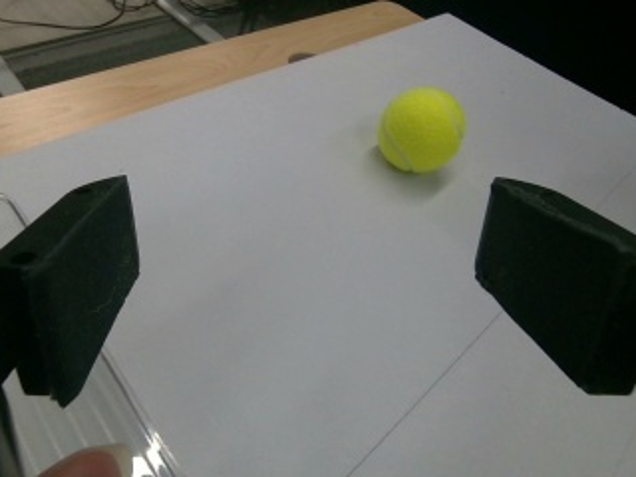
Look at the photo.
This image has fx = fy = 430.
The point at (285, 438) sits 209 mm from the camera.
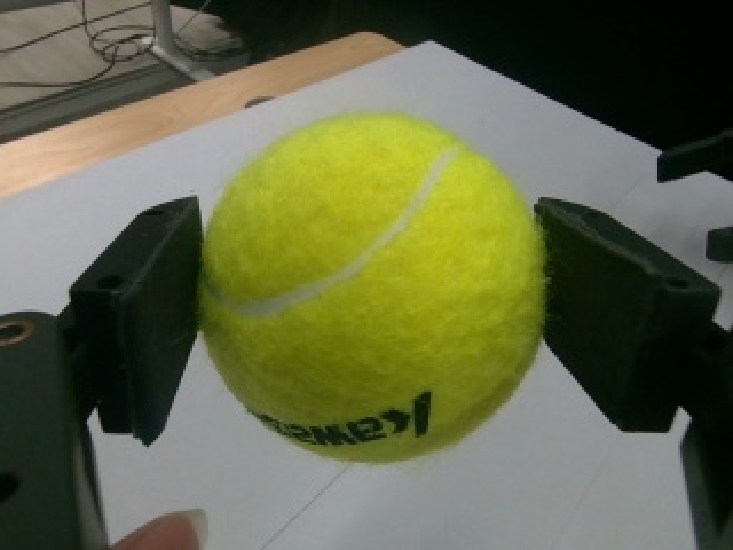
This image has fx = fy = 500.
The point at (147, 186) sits 365 mm from the camera.
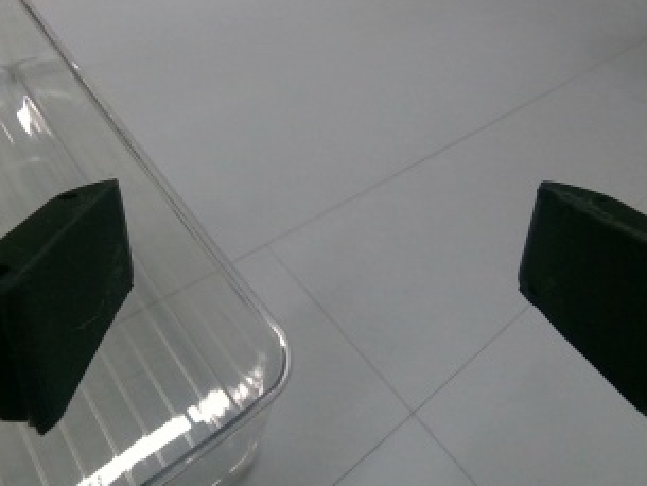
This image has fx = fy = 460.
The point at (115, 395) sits 154 mm from the camera.
